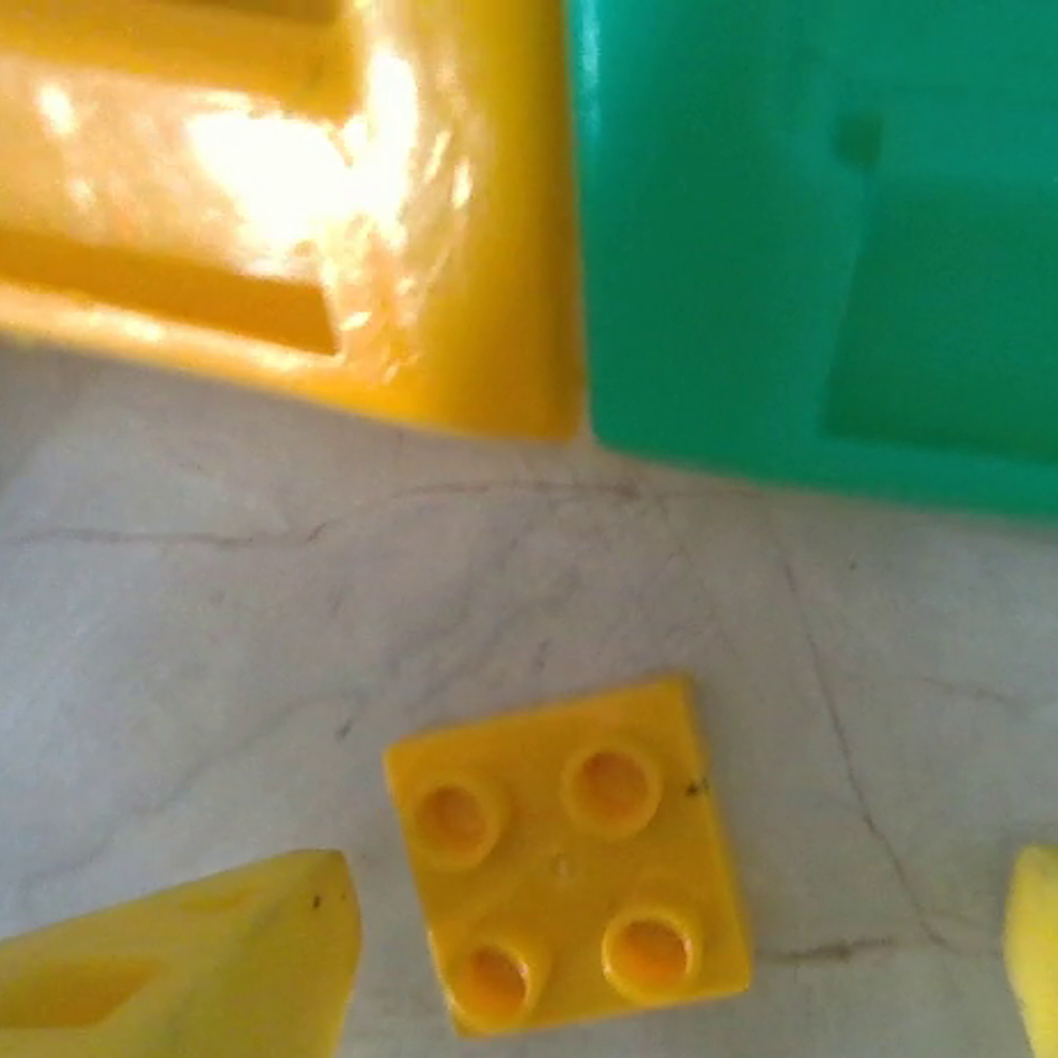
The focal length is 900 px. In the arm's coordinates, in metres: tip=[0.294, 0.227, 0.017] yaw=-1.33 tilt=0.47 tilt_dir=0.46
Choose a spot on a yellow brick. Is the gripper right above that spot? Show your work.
Yellow brick: at (565, 857)
Going straight down, the gripper lands at: (678, 893)
Offset right in the image ≈ -0.011 m
Offset up in the image ≈ 0.006 m
Image right, in the arm's axes = (cos(yaw), sin(yaw)) = (cos(-1.33), sin(-1.33)) = (0.238, -0.971)
Image up, in the arm's axes = (-sin(yaw), cos(yaw)) = (0.971, 0.238)
Move = offset right * image right + offset up * image up = -0.011 * (0.238, -0.971) + 0.006 * (0.971, 0.238) = (0.003, 0.012) m
Target = tip + move = (0.294, 0.227) + (0.003, 0.012) = (0.297, 0.239) m
Distance to move = sqrt(0.003^2 + 0.012^2) = 0.012 m
Lined up (within 0.02 m)? 0.012 < 0.02, so yes
